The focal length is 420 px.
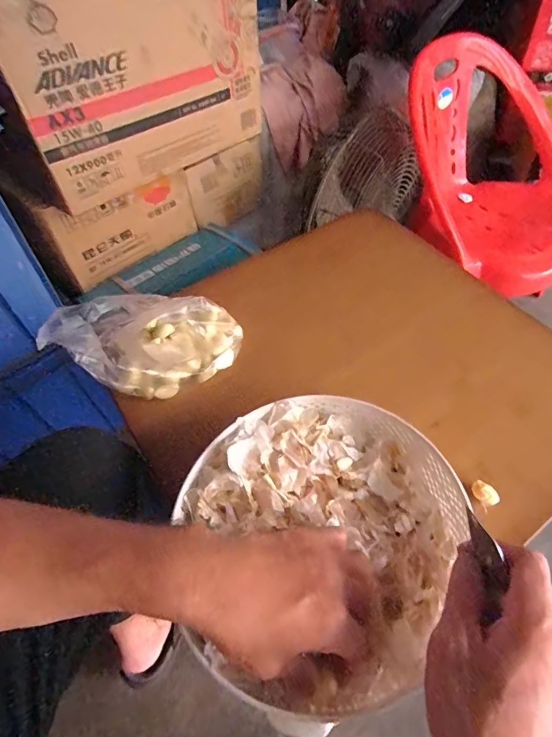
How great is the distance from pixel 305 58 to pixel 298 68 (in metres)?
0.032

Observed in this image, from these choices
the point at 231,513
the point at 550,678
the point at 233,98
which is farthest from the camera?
the point at 233,98

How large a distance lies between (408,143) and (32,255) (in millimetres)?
759

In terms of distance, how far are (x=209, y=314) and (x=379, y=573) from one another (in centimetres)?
32.3

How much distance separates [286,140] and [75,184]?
2.108 feet

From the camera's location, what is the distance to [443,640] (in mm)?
225

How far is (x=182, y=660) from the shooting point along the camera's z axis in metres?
0.719

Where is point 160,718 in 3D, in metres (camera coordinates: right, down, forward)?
(-0.182, 0.557, 0.683)

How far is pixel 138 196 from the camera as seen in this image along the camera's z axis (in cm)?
72.6

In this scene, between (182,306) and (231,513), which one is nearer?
(231,513)

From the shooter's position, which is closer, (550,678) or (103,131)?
(550,678)

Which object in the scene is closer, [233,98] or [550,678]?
[550,678]

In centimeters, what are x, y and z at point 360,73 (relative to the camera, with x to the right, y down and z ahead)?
(23.2, -79.9, 113.0)

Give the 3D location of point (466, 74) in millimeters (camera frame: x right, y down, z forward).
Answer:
(409, -628, 879)

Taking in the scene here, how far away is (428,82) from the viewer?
83.7 centimetres

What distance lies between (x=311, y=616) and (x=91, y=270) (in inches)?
27.55

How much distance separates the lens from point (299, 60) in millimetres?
1156

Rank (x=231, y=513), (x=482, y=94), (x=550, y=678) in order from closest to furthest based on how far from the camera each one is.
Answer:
(x=550, y=678) → (x=231, y=513) → (x=482, y=94)

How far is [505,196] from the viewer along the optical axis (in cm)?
99.2

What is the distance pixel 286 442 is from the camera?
381 millimetres

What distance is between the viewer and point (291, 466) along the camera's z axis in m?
0.367

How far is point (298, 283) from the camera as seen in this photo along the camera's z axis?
0.619m

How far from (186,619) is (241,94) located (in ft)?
2.388
